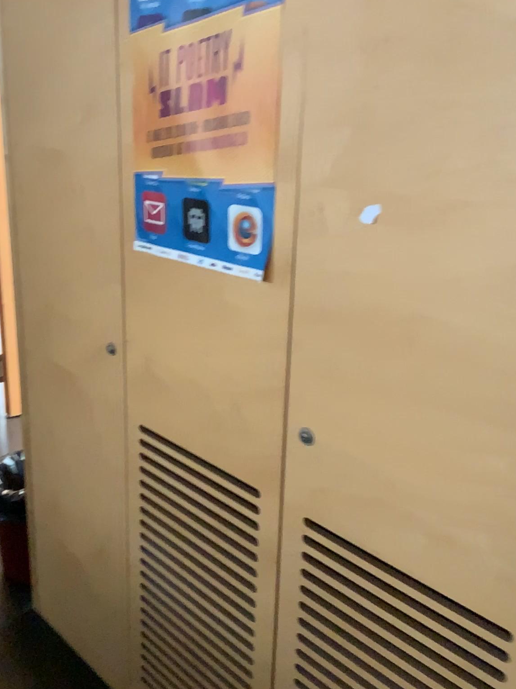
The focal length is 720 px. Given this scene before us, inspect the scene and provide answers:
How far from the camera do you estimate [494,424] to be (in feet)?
3.38

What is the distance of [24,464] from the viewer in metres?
2.24

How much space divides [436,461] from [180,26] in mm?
910

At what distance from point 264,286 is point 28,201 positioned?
0.90m

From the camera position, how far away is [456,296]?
1.03 meters

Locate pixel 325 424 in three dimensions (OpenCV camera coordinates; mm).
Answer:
(118, 141, 1273)

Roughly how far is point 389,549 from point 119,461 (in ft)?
2.71

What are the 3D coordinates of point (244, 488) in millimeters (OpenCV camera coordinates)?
(-28, 294, 1477)

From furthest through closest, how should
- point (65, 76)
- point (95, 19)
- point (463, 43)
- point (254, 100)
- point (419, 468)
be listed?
point (65, 76) > point (95, 19) > point (254, 100) > point (419, 468) > point (463, 43)

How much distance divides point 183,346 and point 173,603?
681mm

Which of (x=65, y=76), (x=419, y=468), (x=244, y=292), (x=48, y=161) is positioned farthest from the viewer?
(x=48, y=161)

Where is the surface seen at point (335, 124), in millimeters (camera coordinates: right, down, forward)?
(122, -347, 1128)

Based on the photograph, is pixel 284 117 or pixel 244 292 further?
pixel 244 292

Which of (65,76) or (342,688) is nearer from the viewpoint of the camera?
(342,688)

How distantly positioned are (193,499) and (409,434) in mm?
643

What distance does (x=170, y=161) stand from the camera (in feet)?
4.72

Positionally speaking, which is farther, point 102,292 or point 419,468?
point 102,292

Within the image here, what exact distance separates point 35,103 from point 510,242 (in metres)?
1.31

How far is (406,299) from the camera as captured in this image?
1.10 meters

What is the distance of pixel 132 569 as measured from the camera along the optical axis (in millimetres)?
1892

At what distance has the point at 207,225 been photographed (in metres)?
1.40

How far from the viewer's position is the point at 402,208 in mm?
1069

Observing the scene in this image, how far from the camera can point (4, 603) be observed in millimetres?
2384
